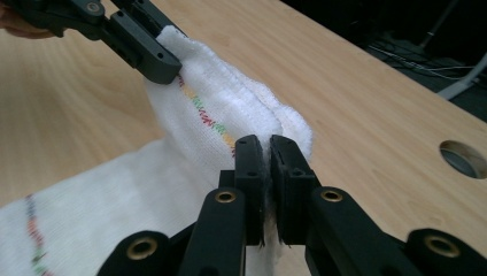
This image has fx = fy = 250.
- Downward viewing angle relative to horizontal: 50 degrees
